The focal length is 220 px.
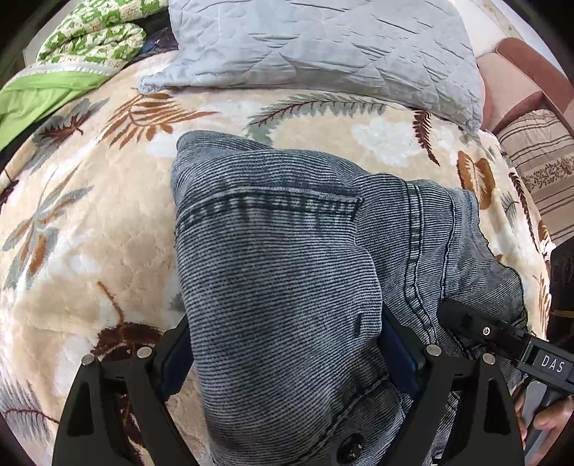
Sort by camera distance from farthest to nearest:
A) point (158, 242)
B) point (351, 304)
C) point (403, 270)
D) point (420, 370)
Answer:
1. point (158, 242)
2. point (403, 270)
3. point (351, 304)
4. point (420, 370)

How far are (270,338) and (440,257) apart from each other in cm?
11.8

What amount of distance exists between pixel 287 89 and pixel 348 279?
272mm

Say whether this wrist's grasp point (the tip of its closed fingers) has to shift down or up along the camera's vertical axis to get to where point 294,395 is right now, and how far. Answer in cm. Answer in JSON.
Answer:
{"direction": "down", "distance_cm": 1.9}

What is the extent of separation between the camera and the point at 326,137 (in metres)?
0.21

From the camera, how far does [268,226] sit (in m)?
0.07

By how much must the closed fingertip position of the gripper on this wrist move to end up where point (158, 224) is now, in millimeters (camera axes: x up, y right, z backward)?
(50, -90, -7)

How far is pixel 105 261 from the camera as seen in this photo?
0.12 meters

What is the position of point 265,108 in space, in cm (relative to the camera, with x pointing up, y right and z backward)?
(15.7, -2.4, -21.5)

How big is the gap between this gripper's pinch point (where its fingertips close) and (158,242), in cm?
9.5

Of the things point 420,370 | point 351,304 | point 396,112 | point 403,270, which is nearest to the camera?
point 420,370

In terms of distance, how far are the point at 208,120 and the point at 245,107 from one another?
47 millimetres

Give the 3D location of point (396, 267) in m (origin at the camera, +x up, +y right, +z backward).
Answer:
(-0.012, 0.060, -0.108)

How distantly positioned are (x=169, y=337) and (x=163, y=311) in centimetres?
4.5

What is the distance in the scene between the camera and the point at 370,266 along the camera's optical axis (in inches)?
3.62

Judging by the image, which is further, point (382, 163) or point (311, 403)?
point (382, 163)

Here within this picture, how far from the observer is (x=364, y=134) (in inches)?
8.75

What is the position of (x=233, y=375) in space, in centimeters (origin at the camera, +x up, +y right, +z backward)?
(-4.3, -1.8, -6.3)

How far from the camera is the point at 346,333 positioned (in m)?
0.08

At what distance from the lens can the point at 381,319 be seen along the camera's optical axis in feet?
0.29

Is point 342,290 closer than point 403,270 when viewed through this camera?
Yes

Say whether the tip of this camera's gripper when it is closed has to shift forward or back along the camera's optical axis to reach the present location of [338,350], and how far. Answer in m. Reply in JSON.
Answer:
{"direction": "back", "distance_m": 0.052}

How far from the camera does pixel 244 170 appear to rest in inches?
2.93

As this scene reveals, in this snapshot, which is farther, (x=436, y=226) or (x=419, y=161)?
(x=419, y=161)

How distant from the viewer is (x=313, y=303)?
0.08 meters

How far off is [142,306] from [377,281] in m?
0.13

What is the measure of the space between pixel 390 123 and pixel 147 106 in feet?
1.05
